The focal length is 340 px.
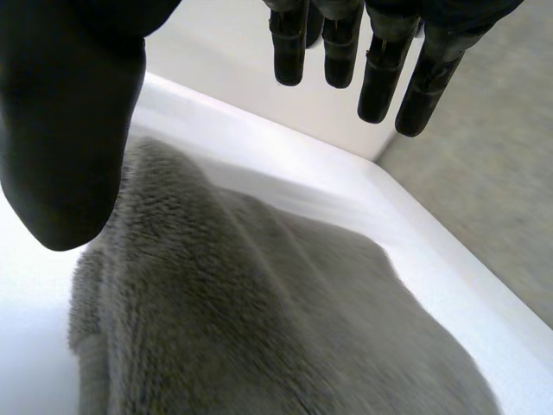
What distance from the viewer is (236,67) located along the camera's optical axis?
24.04 inches

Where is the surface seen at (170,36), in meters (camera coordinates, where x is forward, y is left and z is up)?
(0.544, 0.165, 0.270)

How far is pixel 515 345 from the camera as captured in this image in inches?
16.51

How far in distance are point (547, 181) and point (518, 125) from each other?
4.89 inches

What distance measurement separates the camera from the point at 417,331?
0.947 feet

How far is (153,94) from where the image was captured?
478 mm

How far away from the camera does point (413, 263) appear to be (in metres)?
0.462

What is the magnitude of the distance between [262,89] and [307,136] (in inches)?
5.84

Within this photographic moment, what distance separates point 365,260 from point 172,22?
1.523 ft

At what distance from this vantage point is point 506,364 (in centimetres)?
37.0

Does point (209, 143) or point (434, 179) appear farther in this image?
point (434, 179)

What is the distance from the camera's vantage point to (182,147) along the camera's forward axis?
381mm

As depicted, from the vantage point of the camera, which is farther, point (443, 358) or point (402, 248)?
point (402, 248)

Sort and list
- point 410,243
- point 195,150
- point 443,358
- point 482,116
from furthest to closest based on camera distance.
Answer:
point 482,116 > point 410,243 > point 195,150 > point 443,358

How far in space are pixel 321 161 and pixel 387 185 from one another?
210mm

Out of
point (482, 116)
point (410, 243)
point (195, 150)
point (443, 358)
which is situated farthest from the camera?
point (482, 116)

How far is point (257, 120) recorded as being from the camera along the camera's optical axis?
644mm

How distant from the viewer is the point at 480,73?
2.364 feet

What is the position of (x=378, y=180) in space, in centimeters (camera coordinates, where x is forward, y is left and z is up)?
(74.6, -23.1, 5.3)

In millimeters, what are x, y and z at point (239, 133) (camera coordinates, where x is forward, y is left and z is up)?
(522, 51, 109)

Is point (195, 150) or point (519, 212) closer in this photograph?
point (195, 150)

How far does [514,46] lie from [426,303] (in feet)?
1.976

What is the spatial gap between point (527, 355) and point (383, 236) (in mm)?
221
